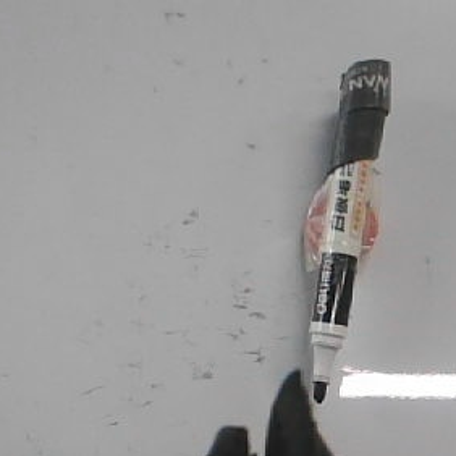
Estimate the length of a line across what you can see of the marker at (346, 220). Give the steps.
Real span ≈ 13.7 cm
Endpoints: (319, 402), (370, 61)
Apparent span = √((370 − 319)² + (402 − 61)²) = 345 px
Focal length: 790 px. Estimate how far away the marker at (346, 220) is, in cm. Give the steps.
Depth = focal length × real span ÷ apparent span = 790 × 13.7 ÷ 345 = 31.4 cm
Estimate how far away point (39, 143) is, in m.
0.345
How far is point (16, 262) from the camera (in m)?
0.338
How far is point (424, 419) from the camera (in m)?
0.323
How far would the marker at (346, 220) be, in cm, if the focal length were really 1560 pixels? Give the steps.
Depth = focal length × real span ÷ apparent span = 1560 × 13.7 ÷ 345 = 61.9 cm
